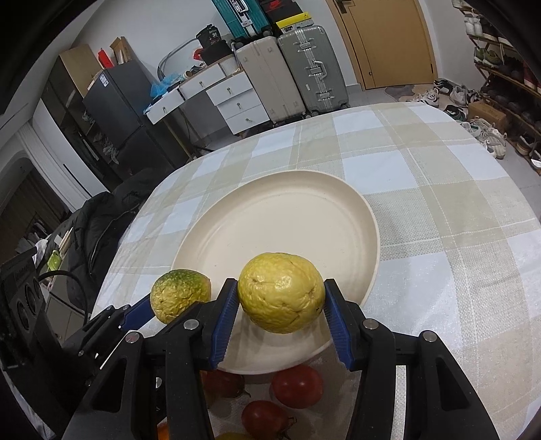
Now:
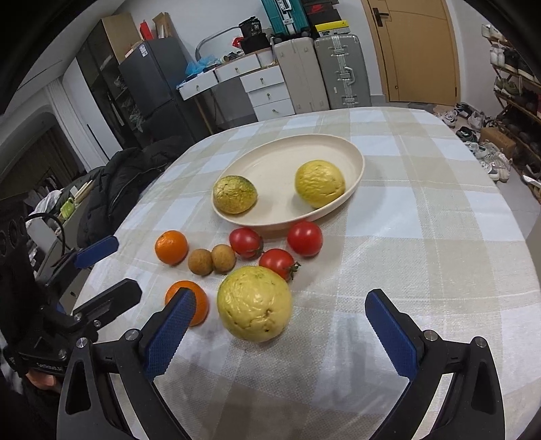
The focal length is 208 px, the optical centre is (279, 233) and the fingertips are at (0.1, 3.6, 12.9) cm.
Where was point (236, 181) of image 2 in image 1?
[174, 287]
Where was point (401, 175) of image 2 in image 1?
[427, 229]
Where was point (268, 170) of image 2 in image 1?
[238, 232]
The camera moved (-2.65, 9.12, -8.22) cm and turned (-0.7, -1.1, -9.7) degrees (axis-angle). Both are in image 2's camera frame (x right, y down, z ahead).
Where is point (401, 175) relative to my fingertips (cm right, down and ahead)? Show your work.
In image 1: (427, 229)
Lens distortion: too large to triangulate
Depth: about 22.8 cm
Right of the camera: about 15.7 cm
Down from the camera: about -7.5 cm
Offset = (right, down, depth) - fingertips = (15.7, -7.5, 22.8) - (0.1, 3.6, 12.9) = (15.6, -11.1, 9.9) cm
Would the fingertips close on that exact spot? no
